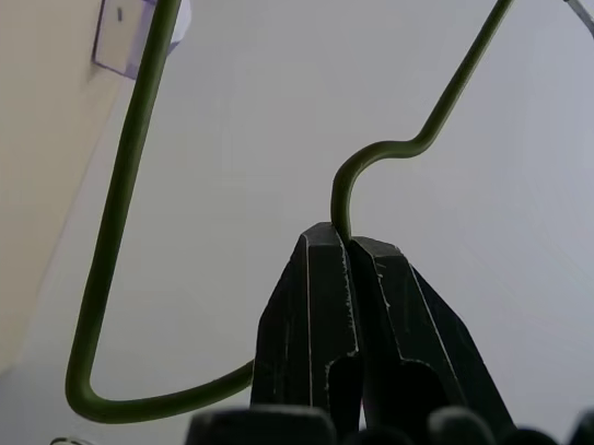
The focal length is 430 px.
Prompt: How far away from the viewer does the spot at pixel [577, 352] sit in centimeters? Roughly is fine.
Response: 71 cm.

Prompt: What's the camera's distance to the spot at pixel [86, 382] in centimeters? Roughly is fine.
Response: The camera is 8 cm from the spot at pixel [86, 382].

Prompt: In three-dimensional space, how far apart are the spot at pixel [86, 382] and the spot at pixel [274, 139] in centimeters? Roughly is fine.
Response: Approximately 56 cm.

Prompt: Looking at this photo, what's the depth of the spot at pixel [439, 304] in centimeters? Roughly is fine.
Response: Approximately 7 cm.

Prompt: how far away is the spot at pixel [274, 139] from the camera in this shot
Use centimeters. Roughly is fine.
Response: Approximately 63 cm.

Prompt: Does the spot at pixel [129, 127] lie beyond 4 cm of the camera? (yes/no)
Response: yes

